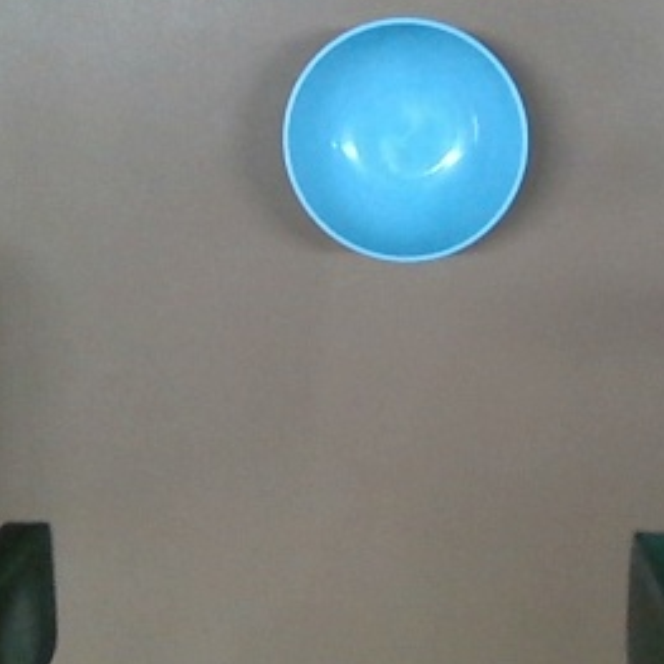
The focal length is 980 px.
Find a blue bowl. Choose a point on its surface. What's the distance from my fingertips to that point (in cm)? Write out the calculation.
Where the fingertips would meet: at (343, 585), depth ~ 16.4 cm
Blue bowl: at (405, 117), depth ~ 58.1 cm
Ahead = object depth - fingertip depth = 58.1 - 16.4 = 41.7 cm
Right of the fingertips ~ 1.1 cm
Down from the fingertips ~ -12.0 cm
Total distance = sqrt(ahead**2 + right**2 + down**2) = sqrt(41.7**2 + 1.1**2 + (-12.0)**2) = 43.4 cm
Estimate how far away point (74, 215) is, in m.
0.607
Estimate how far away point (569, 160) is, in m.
0.595
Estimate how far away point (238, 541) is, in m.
0.640
